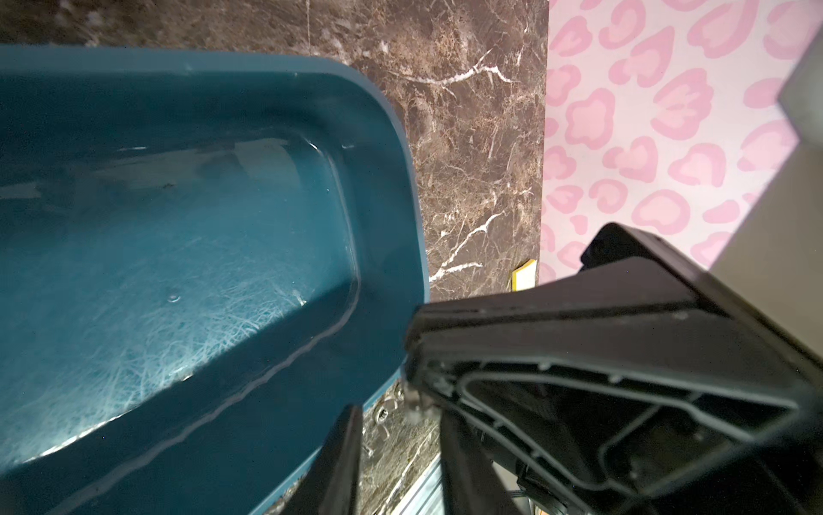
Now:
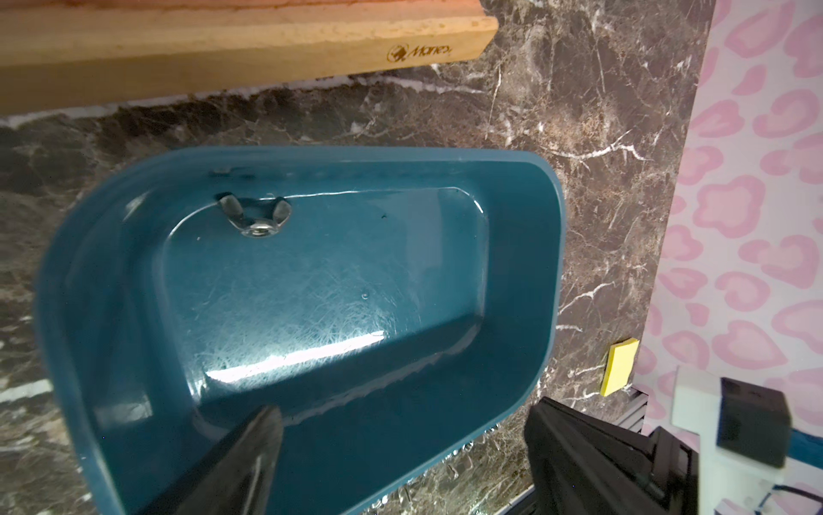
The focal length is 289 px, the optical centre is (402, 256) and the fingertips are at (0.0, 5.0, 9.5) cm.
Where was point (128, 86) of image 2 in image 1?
out of view
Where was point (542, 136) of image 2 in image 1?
[388, 59]
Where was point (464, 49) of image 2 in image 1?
out of view
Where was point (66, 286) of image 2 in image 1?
out of view
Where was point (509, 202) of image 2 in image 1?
[347, 139]
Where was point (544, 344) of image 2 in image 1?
[420, 286]
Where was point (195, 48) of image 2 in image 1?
out of view
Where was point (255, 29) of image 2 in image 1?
out of view
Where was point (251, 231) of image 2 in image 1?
out of view
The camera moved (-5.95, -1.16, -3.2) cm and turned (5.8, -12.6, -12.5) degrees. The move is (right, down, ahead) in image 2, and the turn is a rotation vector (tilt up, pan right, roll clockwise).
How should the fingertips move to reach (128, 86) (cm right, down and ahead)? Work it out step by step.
Match in image 1: out of view, so can't triangulate
Depth ~ 8.8 cm
Right of the camera ~ -8.4 cm
Down from the camera ~ -4.9 cm
From the fingertips = (right, down, depth) - fingertips = (-8.4, -4.9, 8.8) - (0.0, 5.0, 9.5) = (-8.4, -9.9, -0.7) cm
Between the fingers? no
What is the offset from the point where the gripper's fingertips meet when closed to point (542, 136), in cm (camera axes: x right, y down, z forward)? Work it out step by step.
Match in image 1: (388, 59)
Lens distortion: small
Without the rotation = (388, 59) rotated by (-5.8, 12.6, 12.5) degrees = (489, 103)
Parallax in x = 489 - 542 = -53 px
Pixels from centre = 489 - 402 = 87 px
Depth = (focal length * move right - pixels from centre * move ahead) / parallax = (289 * (-5.95) - 87 * (-3.2)) / (-53) = (-1719.55 - (-278.4)) / (-53) = -1441.15 / (-53) = 27.2 cm
Right of the camera ~ 13.2 cm
Down from the camera ~ -10.6 cm
From the fingertips = (right, down, depth) - fingertips = (13.2, -10.6, 27.2) - (0.0, 5.0, 9.5) = (13.2, -15.6, 17.7) cm
Between the fingers? no
